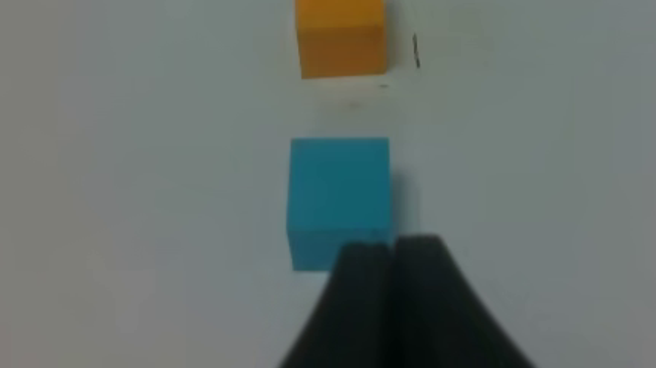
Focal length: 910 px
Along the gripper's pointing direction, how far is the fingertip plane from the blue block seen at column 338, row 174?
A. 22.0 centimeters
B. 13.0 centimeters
A
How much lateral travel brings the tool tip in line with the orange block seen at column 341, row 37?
left by 0.6 centimeters
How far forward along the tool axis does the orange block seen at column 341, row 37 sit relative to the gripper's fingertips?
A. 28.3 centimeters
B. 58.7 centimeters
A
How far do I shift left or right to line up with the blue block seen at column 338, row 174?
left by 0.7 centimeters
